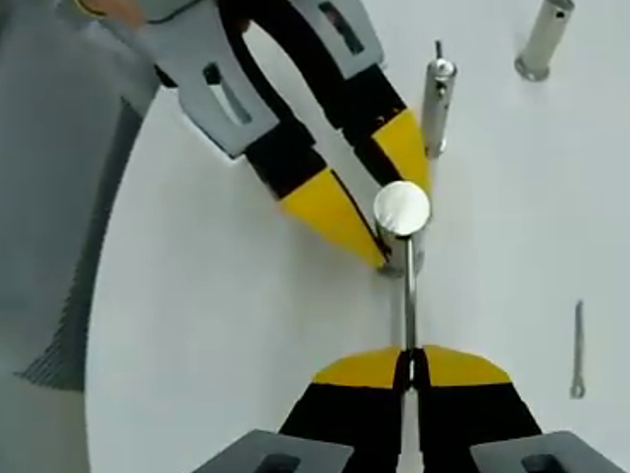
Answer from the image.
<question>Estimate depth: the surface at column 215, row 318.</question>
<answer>7 in</answer>
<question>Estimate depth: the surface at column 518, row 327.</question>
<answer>6 in</answer>
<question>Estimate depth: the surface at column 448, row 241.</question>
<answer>7 in</answer>
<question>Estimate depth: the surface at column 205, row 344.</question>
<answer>7 in</answer>
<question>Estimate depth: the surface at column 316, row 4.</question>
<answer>5 in</answer>
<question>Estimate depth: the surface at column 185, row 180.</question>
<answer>9 in</answer>
